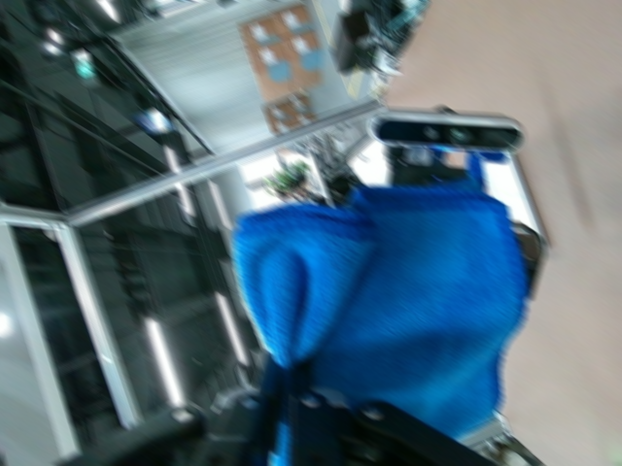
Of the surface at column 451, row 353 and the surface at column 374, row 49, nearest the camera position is the surface at column 451, row 353.
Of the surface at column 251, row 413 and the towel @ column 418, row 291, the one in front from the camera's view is the surface at column 251, row 413.
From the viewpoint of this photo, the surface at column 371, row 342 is 144 mm away.
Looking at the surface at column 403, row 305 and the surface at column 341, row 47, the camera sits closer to the surface at column 403, row 305.
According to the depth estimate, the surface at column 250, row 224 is 138 mm from the camera.
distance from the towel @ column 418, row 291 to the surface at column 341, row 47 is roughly 1062 mm
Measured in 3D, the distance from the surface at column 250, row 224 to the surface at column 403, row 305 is 66 mm.
